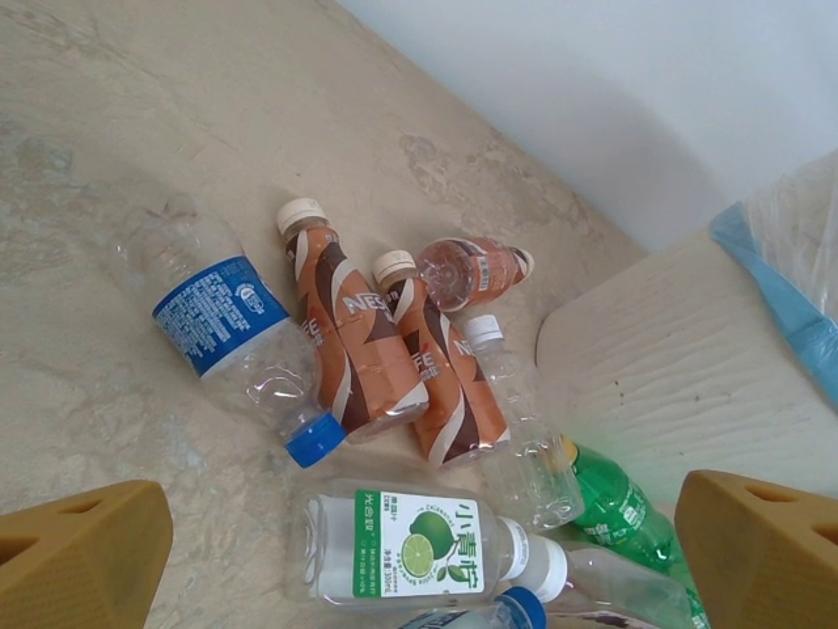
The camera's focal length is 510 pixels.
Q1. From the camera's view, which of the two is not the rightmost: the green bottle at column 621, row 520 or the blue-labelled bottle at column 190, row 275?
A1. The blue-labelled bottle

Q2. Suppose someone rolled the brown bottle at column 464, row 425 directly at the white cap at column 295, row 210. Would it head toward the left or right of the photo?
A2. Left

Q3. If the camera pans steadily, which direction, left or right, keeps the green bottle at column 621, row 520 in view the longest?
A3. Right

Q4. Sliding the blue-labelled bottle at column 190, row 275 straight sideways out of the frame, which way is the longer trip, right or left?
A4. Right

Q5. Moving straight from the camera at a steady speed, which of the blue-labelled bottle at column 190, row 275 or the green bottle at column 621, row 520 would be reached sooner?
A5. The blue-labelled bottle

